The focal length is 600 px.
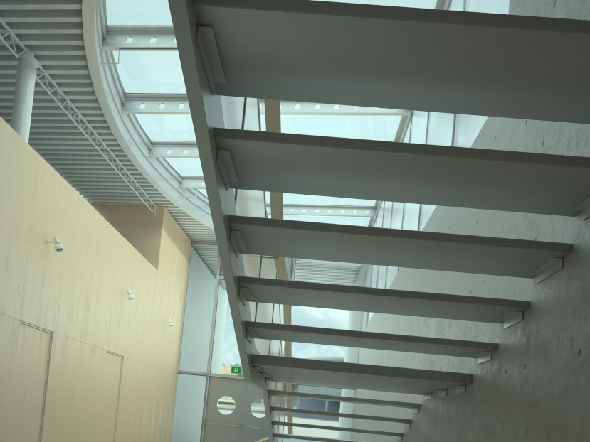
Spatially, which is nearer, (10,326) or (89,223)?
(10,326)

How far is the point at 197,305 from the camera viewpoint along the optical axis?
16177mm

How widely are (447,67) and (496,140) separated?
2426 millimetres

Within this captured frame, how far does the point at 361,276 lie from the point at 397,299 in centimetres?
1320

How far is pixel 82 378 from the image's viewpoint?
9196mm

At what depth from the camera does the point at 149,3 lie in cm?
815

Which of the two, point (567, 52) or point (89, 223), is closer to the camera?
point (567, 52)

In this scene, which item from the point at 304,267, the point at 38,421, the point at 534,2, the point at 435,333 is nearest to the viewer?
the point at 534,2

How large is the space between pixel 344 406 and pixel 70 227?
29.7ft

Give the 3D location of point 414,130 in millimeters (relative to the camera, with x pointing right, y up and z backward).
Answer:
(1734, 1243, -9530)

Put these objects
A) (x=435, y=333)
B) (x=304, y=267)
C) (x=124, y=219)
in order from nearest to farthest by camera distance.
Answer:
(x=435, y=333)
(x=124, y=219)
(x=304, y=267)

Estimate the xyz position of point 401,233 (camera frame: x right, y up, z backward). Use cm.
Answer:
(47, -6, -276)

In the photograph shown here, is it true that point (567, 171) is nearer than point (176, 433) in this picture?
Yes

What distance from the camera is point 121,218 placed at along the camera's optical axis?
1383 centimetres

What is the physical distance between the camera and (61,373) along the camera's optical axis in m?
8.43

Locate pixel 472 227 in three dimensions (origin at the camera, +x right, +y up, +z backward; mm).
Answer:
(1323, -53, -4679)

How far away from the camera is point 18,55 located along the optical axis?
7960mm

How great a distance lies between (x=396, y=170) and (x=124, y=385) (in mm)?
10005

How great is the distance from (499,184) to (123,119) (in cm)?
867

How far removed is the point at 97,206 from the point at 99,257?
4.21 metres

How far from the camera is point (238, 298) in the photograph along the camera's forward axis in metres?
3.27

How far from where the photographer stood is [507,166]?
2368 mm

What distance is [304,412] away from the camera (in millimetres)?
6150
